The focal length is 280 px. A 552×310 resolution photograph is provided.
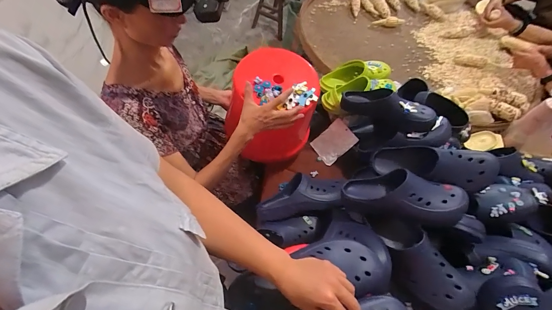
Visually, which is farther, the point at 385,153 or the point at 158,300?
the point at 385,153

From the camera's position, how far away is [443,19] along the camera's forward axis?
5.011ft

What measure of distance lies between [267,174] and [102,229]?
2.749ft

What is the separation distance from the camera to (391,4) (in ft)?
5.17

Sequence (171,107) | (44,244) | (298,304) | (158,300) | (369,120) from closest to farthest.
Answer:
(44,244)
(158,300)
(298,304)
(171,107)
(369,120)

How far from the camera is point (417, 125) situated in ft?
2.80

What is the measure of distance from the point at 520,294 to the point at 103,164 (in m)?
0.74

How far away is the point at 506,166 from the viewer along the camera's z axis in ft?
3.08

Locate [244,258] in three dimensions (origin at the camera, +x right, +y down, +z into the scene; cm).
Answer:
(-5.1, 16.6, 45.0)

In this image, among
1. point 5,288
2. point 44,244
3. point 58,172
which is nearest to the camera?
point 5,288

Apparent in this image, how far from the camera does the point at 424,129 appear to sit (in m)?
0.87

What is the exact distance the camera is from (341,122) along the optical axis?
102.9 cm

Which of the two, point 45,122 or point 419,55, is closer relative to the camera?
point 45,122

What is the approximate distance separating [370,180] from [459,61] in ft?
3.16

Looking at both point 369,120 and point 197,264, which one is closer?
point 197,264

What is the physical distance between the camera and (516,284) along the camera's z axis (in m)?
0.55

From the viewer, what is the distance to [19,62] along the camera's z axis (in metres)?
0.20

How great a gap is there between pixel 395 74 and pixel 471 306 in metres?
1.05

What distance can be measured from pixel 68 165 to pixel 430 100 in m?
0.99

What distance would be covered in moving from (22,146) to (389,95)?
0.83 meters

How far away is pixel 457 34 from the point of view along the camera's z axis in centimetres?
142.6

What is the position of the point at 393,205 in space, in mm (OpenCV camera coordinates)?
(289, 125, 689)

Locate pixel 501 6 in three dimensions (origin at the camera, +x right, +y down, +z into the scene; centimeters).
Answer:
(106.3, -70.1, 132.7)
